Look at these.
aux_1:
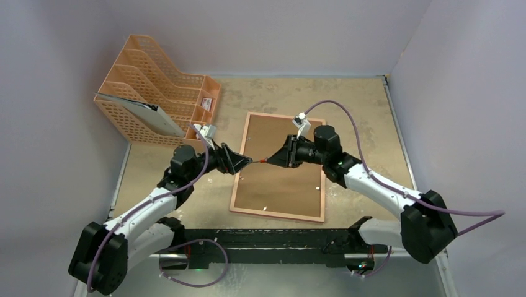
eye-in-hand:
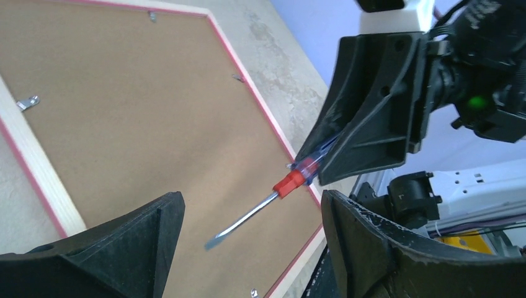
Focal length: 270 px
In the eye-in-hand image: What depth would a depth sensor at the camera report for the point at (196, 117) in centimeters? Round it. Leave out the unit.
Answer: 36
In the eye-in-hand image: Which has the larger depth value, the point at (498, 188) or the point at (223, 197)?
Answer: point at (498, 188)
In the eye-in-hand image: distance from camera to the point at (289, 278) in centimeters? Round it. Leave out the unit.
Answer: 34
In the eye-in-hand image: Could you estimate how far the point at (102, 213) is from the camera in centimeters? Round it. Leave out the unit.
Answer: 24
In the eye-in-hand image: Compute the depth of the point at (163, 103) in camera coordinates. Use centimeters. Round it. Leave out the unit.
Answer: 33
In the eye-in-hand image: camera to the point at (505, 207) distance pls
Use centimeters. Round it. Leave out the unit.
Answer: 56
